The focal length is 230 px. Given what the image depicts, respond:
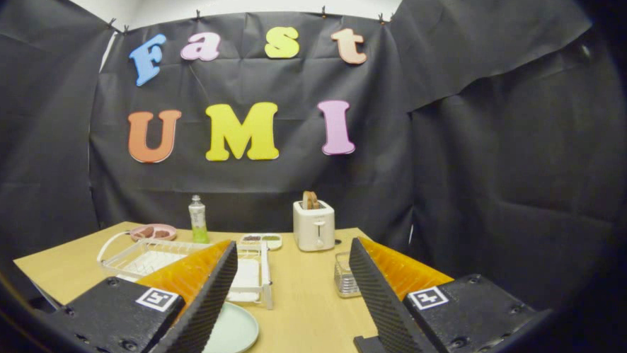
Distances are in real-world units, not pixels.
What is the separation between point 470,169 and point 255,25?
4.654ft

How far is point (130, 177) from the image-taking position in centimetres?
89.2

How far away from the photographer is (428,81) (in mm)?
916

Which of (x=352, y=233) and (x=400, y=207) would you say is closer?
(x=352, y=233)

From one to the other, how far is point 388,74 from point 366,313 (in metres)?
1.327

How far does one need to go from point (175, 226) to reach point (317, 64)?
1249 mm

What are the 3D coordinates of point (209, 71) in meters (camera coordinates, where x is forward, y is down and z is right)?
(0.990, -0.624, -0.543)

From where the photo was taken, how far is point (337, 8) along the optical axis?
112.6cm

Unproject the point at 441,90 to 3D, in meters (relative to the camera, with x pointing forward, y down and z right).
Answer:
(0.833, -0.415, 0.583)

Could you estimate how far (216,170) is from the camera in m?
1.018

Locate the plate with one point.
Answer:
(233,332)

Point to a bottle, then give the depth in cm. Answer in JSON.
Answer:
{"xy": [198, 221], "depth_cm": 74.9}

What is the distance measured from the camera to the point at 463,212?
0.764 m

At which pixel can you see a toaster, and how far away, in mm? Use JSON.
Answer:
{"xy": [313, 226], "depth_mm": 746}

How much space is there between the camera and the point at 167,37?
0.912m

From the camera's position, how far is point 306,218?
29.23 inches

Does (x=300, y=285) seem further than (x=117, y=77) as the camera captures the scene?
No

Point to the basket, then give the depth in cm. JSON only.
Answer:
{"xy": [344, 275], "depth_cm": 45.9}

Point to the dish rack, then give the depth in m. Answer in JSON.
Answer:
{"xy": [254, 275], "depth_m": 0.550}

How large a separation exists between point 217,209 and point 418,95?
1.215 m

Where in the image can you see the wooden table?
[311, 325]

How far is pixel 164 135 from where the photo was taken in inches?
37.20
